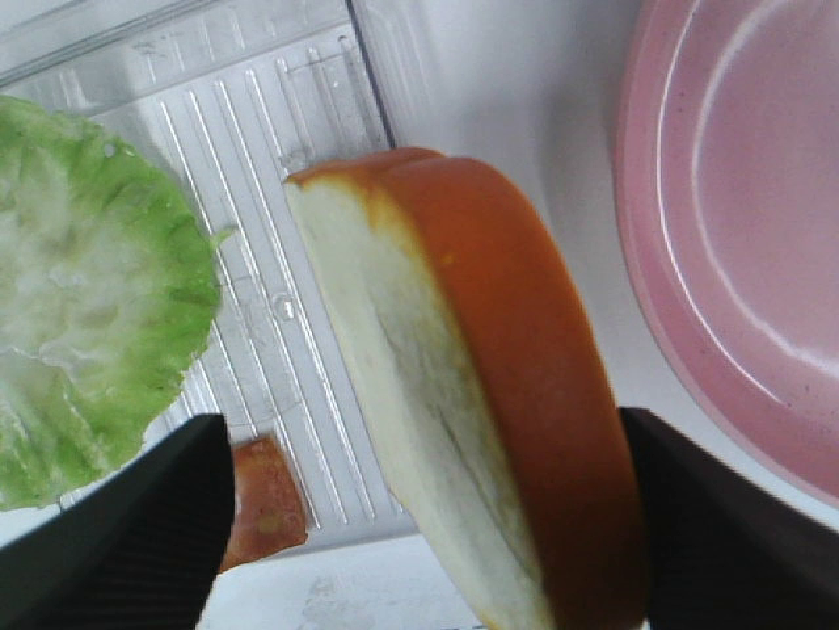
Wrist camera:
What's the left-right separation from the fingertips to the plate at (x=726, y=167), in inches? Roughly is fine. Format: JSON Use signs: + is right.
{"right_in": 4}

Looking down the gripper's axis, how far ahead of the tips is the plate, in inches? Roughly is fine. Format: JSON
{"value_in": 3}

